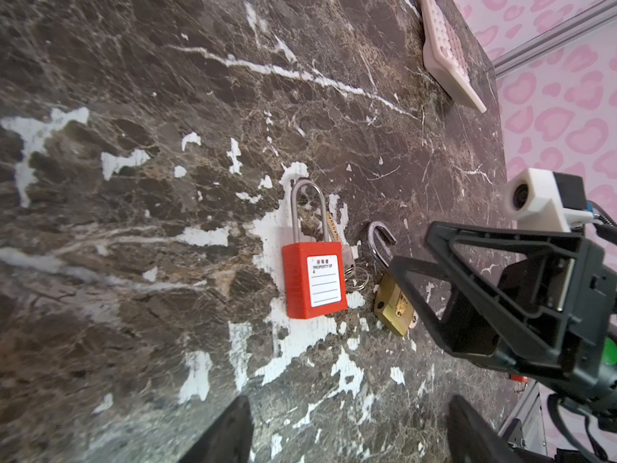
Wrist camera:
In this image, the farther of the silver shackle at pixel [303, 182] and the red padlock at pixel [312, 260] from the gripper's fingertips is the silver shackle.
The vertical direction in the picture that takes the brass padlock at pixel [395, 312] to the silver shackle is up.
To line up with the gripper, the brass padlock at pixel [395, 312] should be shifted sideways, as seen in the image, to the left.
